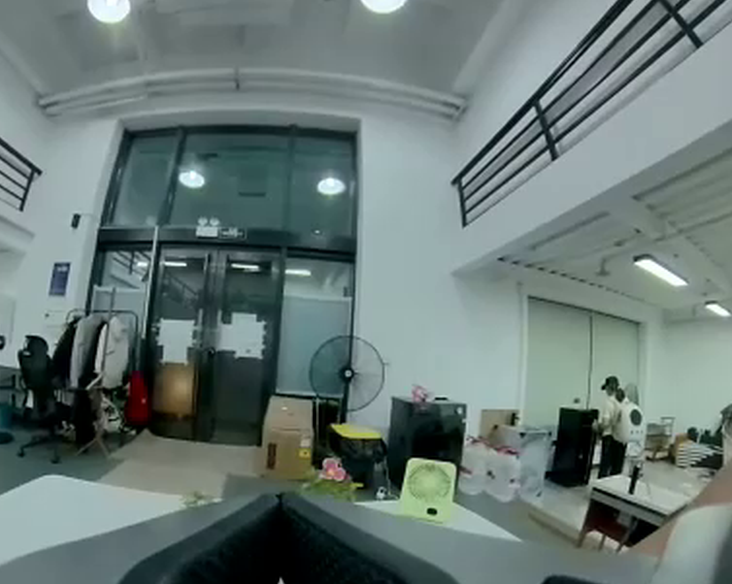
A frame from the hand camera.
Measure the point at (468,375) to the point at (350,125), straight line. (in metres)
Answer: approximately 4.06 metres
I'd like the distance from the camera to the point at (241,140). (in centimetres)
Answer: approximately 426 centimetres
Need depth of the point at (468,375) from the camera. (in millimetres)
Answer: approximately 3931 millimetres
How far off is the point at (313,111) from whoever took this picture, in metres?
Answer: approximately 4.25 metres
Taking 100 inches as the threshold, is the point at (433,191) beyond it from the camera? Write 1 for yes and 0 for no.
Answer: 1
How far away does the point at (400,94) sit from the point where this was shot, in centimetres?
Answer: approximately 433 centimetres
